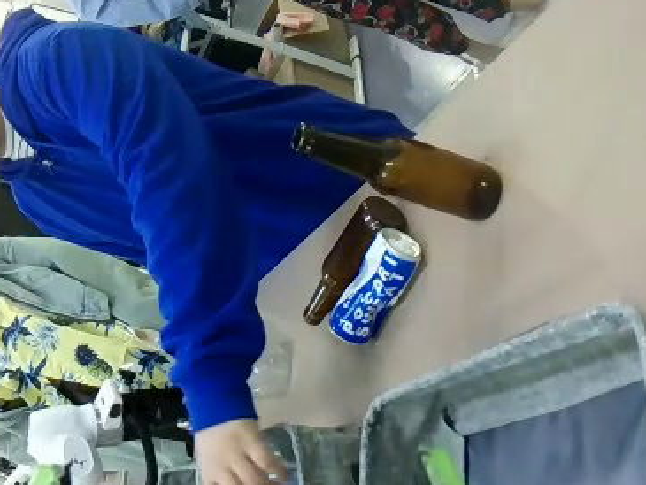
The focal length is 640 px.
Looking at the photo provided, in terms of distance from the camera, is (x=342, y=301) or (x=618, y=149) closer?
(x=618, y=149)

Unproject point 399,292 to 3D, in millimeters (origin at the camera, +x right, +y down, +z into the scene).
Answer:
(80, 52, 664)

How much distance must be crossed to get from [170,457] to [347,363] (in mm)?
850

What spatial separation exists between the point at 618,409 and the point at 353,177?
0.63 metres

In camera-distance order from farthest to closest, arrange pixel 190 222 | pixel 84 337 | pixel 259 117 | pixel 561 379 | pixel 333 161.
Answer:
pixel 84 337 > pixel 259 117 > pixel 190 222 > pixel 333 161 > pixel 561 379

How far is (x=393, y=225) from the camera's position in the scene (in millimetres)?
679

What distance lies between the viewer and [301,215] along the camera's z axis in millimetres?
959

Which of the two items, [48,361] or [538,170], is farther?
[48,361]

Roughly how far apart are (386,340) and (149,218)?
0.28 meters

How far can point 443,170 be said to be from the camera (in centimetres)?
54.3

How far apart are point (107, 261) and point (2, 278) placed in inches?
9.43

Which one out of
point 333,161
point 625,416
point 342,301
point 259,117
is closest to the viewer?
point 625,416

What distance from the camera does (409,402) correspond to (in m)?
0.52

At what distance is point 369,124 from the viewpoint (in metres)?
0.94

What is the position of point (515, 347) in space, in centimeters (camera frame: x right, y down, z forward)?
(12.4, 6.5, 39.2)

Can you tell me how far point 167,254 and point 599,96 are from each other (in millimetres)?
418

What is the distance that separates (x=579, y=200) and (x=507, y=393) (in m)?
0.16

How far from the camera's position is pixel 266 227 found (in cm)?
97.0

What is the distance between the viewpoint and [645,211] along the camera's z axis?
40.9 cm

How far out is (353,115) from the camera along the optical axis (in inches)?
37.11

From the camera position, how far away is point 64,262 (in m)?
1.32

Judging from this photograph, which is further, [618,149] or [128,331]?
[128,331]

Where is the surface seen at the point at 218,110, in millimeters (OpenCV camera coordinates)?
(-143, -186, 875)
